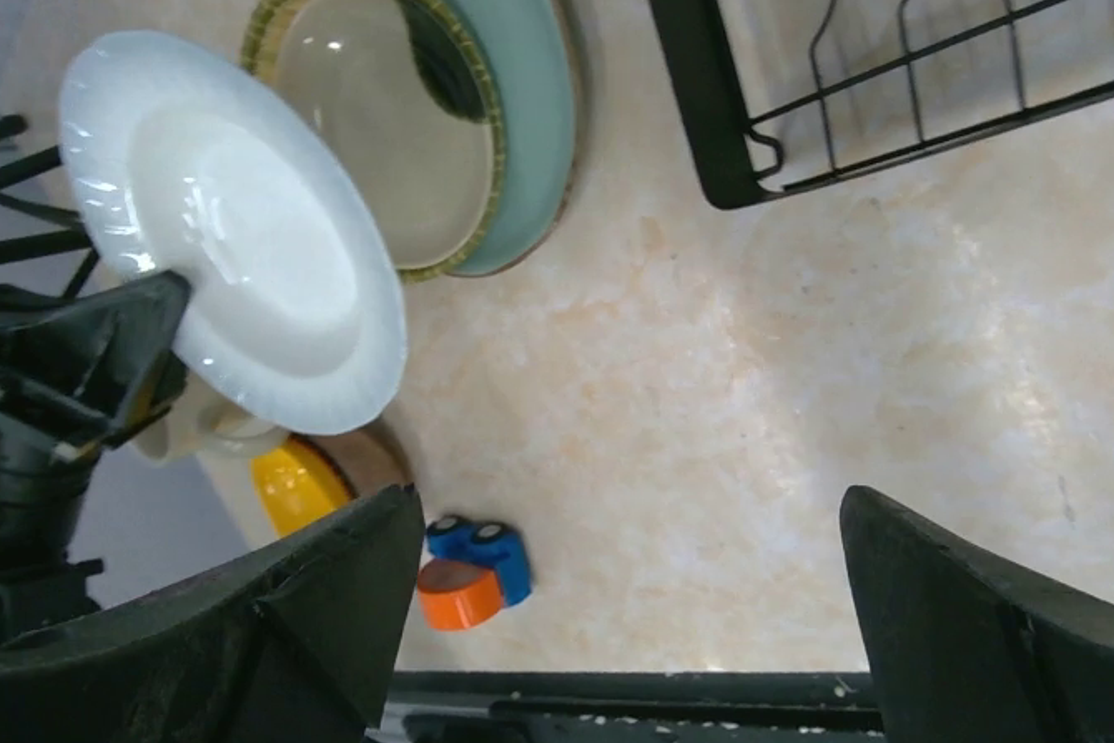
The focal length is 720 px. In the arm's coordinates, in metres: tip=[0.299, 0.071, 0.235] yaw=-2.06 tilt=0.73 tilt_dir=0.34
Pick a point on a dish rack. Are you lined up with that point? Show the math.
Dish rack: at (739, 148)
Going straight down, the gripper lands at: (904, 278)
Gap right in the image ~ -0.066 m
Gap up in the image ~ 0.054 m
Image right, in the arm's axes = (cos(yaw), sin(yaw)) = (cos(-2.06), sin(-2.06)) = (-0.470, -0.883)
Image up, in the arm's axes = (-sin(yaw), cos(yaw)) = (0.883, -0.470)
Move = gap right * image right + gap up * image up = -0.066 * (-0.470, -0.883) + 0.054 * (0.883, -0.470) = (0.079, 0.033) m
Goal = tip + move = (0.299, 0.071) + (0.079, 0.033) = (0.378, 0.104) m
Length of the move = sqrt(0.079**2 + 0.033**2) = 0.086 m
Lined up (within 0.02 m)? 0.086 >= 0.02, so no
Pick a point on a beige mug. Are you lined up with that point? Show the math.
Beige mug: at (205, 423)
Going straight down, the gripper lands at: (904, 278)
Gap right in the image ~ -0.414 m
Gap up in the image ~ -0.134 m
Image right, in the arm's axes = (cos(yaw), sin(yaw)) = (cos(-2.06), sin(-2.06)) = (-0.470, -0.883)
Image up, in the arm's axes = (-sin(yaw), cos(yaw)) = (0.883, -0.470)
Move = gap right * image right + gap up * image up = -0.414 * (-0.470, -0.883) + (-0.134) * (0.883, -0.470) = (0.076, 0.429) m
Goal = tip + move = (0.299, 0.071) + (0.076, 0.429) = (0.375, 0.500) m
Length of the move = sqrt(0.076**2 + 0.429**2) = 0.436 m
Lined up (within 0.02 m)? 0.436 >= 0.02, so no
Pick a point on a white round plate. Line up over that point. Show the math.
White round plate: at (220, 201)
Going straight down, the gripper lands at: (904, 278)
Gap right in the image ~ -0.265 m
Gap up in the image ~ 0.029 m
Image right, in the arm's axes = (cos(yaw), sin(yaw)) = (cos(-2.06), sin(-2.06)) = (-0.470, -0.883)
Image up, in the arm's axes = (-sin(yaw), cos(yaw)) = (0.883, -0.470)
Move = gap right * image right + gap up * image up = -0.265 * (-0.470, -0.883) + 0.029 * (0.883, -0.470) = (0.150, 0.220) m
Goal = tip + move = (0.299, 0.071) + (0.150, 0.220) = (0.449, 0.291) m
Length of the move = sqrt(0.150**2 + 0.220**2) = 0.266 m
Lined up before the move (within 0.02 m)? 0.266 >= 0.02, so no
